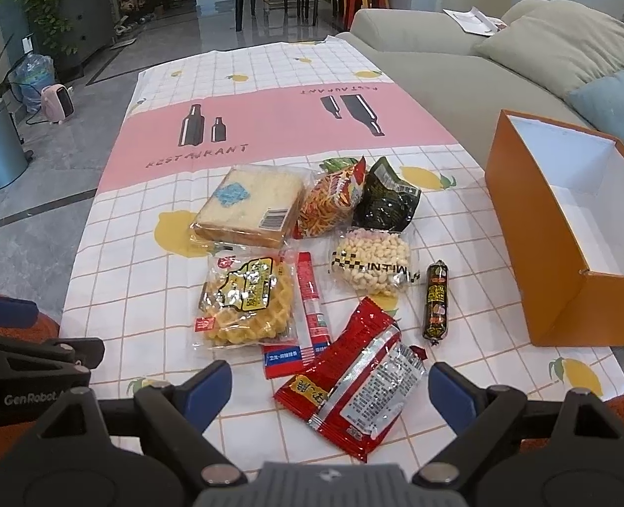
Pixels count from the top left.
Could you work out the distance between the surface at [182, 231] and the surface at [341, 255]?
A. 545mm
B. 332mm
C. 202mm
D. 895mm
C
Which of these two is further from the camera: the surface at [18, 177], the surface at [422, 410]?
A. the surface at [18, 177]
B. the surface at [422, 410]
A
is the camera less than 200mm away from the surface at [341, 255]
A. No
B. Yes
A
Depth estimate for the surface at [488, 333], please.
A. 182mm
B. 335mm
B
